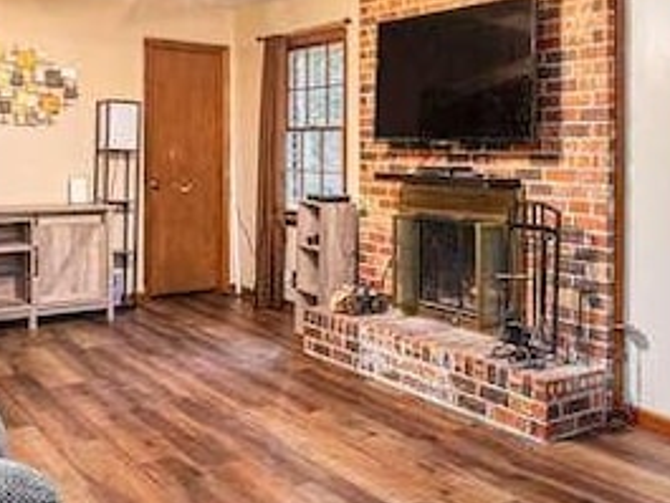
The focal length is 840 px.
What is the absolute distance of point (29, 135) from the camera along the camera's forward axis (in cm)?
629

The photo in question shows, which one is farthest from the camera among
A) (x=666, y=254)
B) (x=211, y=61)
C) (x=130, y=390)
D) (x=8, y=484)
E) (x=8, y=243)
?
(x=211, y=61)

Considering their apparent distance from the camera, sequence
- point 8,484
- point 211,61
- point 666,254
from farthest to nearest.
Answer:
point 211,61, point 666,254, point 8,484

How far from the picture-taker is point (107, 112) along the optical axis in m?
6.51

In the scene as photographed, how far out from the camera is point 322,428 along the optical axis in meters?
3.83

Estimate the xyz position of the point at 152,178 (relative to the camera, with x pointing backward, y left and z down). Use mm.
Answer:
(-6822, 1427, -597)

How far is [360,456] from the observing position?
349 centimetres

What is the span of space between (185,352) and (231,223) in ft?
7.17

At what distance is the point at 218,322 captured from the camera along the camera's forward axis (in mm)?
6138

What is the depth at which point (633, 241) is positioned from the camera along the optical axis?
3822 mm

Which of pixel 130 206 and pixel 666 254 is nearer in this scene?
pixel 666 254

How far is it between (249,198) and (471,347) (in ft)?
11.3

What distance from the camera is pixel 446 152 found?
4.78 meters

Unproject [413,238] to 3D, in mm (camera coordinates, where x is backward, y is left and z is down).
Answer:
(-4926, -470, -81)

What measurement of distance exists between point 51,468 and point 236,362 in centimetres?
166

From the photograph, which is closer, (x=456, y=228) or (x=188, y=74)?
(x=456, y=228)

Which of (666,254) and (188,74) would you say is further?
(188,74)

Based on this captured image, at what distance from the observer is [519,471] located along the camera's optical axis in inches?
130

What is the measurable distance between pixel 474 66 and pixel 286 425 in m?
2.05

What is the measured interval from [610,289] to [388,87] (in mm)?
1883

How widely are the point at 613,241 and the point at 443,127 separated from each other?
46.5 inches

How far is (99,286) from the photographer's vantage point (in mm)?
6247

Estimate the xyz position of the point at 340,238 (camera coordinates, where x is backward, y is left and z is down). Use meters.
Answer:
(-5.48, -0.05, -0.09)
